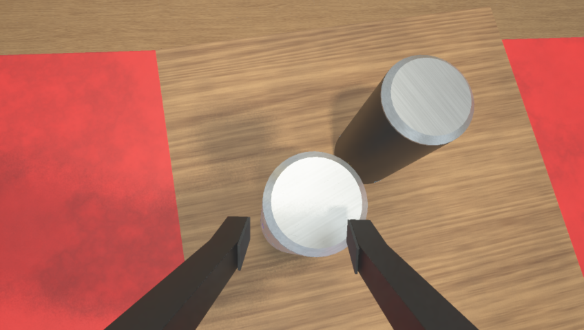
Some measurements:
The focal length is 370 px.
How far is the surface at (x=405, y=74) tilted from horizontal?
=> ~0 deg
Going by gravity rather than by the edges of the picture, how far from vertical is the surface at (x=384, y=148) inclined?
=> ~0 deg
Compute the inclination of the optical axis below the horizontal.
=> ~76 deg
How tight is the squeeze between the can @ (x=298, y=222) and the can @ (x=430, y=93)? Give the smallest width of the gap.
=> ~32 mm
